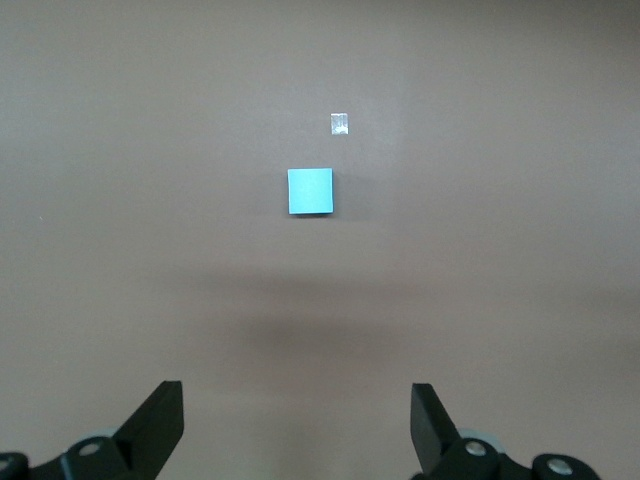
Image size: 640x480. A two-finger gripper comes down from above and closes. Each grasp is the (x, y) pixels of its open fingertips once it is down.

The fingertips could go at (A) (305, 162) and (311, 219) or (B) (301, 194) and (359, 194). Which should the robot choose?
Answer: A

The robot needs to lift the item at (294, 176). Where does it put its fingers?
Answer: [[283, 191], [338, 190]]

